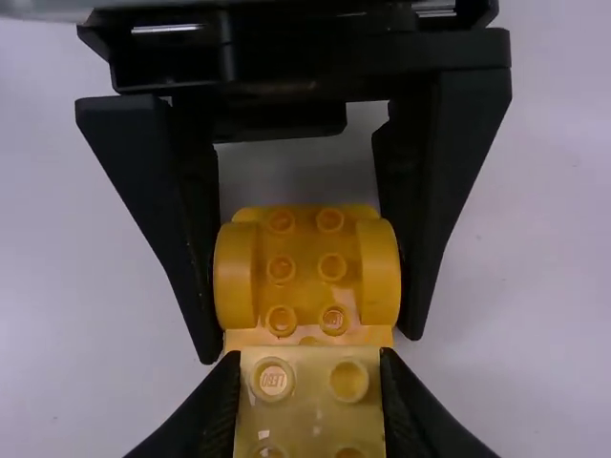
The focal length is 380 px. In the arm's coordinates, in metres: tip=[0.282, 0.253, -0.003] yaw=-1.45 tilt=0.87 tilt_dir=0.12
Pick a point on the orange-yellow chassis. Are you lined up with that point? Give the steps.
Orange-yellow chassis: at (307, 259)
Going straight down, the gripper lands at: (309, 370)
Error right in the picture: about 0.000 m
Error up in the picture: about 0.031 m
Picture right, in the arm's axes = (cos(yaw), sin(yaw)) = (cos(-1.45), sin(-1.45)) = (0.121, -0.993)
Picture up, in the arm's axes = (-sin(yaw), cos(yaw)) = (0.993, 0.121)
Move = error right * picture right + error up * picture up = 0.000 * (0.121, -0.993) + 0.031 * (0.993, 0.121) = (0.031, 0.004) m
Target = tip + move = (0.282, 0.253) + (0.031, 0.004) = (0.313, 0.257) m
Length of the move = sqrt(0.031^2 + 0.004^2) = 0.031 m
Lined up (within 0.02 m)? 0.031 >= 0.02, so no
